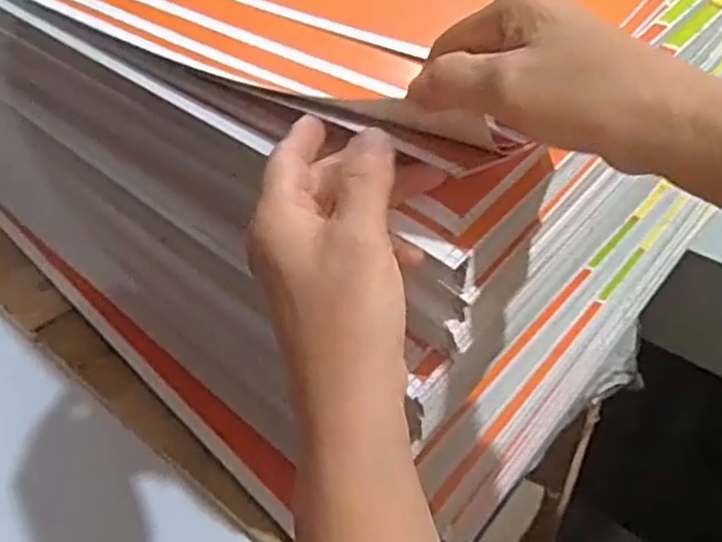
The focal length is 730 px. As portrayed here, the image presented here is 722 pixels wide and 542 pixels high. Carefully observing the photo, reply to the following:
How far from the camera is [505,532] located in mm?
881

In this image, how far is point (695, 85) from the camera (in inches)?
9.81

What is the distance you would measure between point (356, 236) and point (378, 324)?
3.5 cm

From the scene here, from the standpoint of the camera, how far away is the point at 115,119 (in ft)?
1.544

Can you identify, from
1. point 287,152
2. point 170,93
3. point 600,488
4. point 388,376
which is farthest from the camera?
point 600,488

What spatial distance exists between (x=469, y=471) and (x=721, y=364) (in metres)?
0.404

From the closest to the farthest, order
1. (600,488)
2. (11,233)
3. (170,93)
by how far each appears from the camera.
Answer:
(170,93)
(11,233)
(600,488)

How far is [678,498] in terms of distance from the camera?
1.198 m

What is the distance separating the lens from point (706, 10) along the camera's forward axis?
0.460 meters

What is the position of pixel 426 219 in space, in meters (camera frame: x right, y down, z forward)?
(0.030, -0.025, 0.331)

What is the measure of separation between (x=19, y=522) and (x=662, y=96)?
50.6 cm

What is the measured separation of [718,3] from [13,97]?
1.720 ft

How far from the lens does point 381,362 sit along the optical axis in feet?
0.927

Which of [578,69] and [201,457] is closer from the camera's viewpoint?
[578,69]

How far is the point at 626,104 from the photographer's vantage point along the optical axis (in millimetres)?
253

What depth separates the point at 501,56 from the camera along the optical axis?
10.59 inches

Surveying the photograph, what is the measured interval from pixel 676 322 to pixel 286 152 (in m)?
0.590

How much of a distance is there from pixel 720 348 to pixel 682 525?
55.4 centimetres

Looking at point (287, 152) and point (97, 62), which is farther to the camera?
point (97, 62)

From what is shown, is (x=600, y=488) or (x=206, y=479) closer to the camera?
(x=206, y=479)

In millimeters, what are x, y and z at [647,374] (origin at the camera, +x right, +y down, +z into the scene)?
(476, 166, 1236)

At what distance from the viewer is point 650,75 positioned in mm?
251

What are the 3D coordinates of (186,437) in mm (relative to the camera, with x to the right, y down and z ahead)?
(-131, 121, 573)
